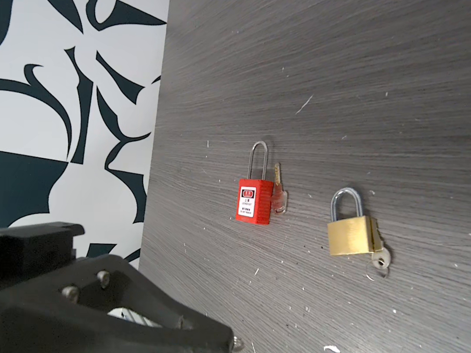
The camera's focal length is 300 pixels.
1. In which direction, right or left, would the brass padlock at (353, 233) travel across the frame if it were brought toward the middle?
left
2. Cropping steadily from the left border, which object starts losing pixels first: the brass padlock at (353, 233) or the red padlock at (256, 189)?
the red padlock
